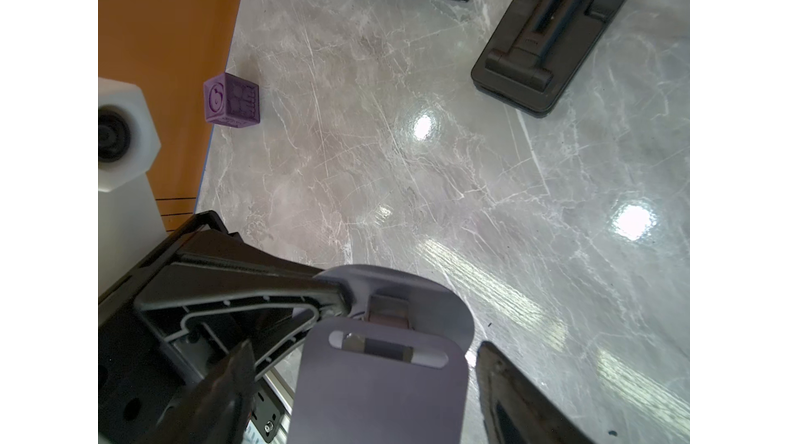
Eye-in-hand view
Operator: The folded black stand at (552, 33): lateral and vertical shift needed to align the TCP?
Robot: Right 134mm / up 97mm
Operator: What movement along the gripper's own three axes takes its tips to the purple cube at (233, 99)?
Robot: Left 188mm / up 29mm / forward 341mm
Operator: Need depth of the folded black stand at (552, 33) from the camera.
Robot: 203mm
